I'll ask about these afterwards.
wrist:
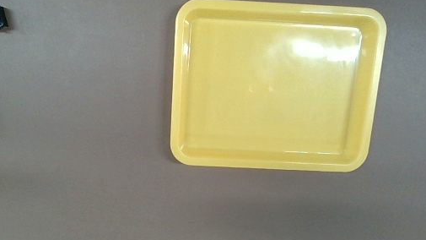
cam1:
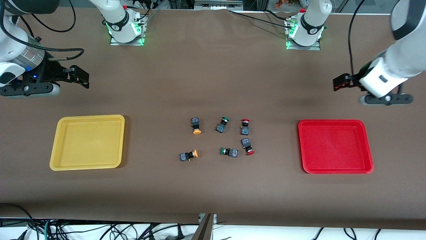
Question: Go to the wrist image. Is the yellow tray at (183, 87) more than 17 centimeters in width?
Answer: yes

